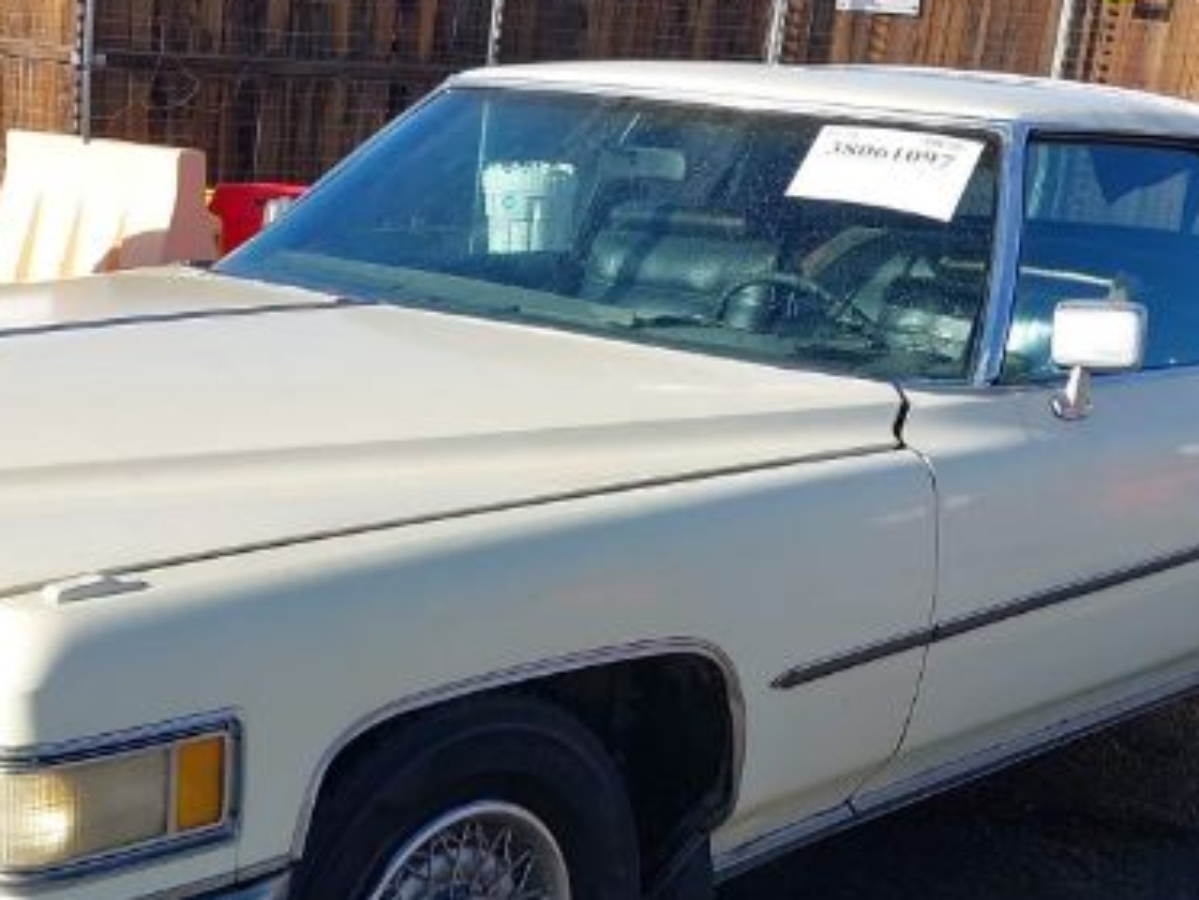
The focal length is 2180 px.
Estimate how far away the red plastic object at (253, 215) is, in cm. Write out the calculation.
Edge pixels: (217, 253), (307, 184)
Physical size ≈ 45.9 cm
Size in the image = √((307 - 217)² + (253 - 184)²) = 113 px
Distance from the camera = focal length × physical size / size in the image = 2180 × 45.9 / 113 = 885.5 cm
